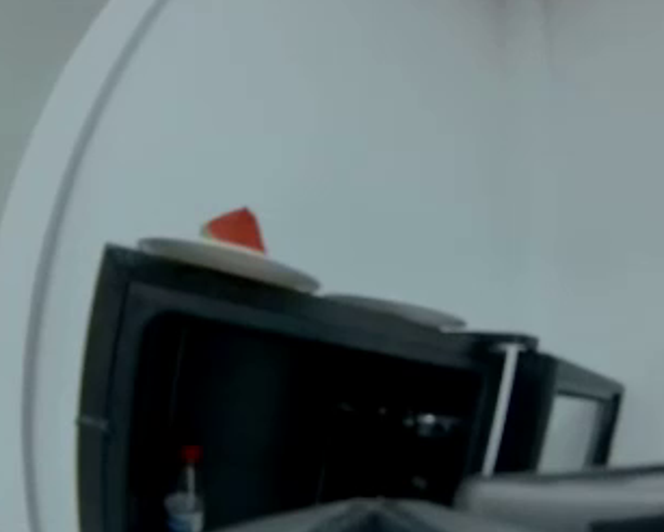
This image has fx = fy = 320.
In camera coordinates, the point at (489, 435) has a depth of 29.7 cm.
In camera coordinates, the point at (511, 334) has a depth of 29.7 cm.
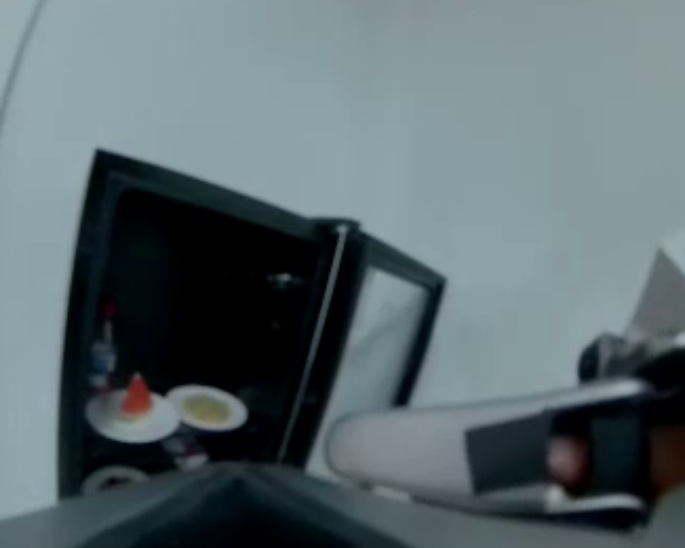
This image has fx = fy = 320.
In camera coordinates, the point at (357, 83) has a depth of 99.9 cm.
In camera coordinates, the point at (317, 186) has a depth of 93.0 cm.
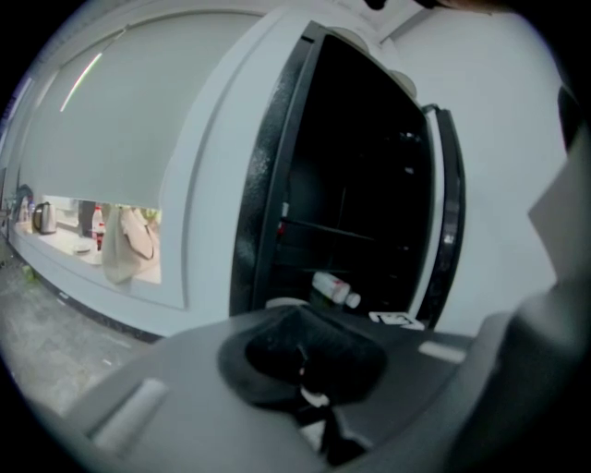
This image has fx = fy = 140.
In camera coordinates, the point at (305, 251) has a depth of 46.6 cm.
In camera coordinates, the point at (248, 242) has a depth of 10.8 cm.
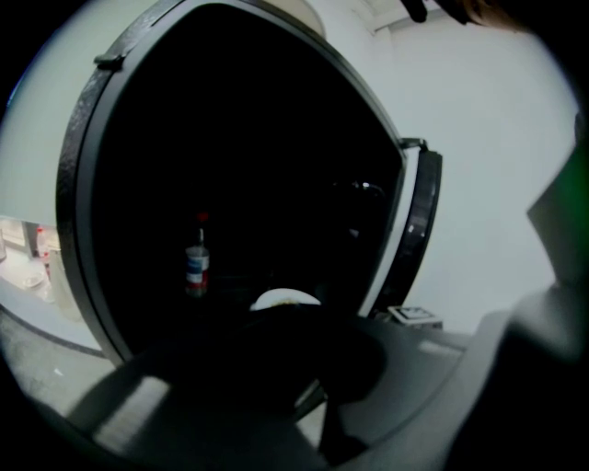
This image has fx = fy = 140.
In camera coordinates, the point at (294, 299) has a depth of 30.2 cm.
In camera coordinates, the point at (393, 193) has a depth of 20.5 cm.
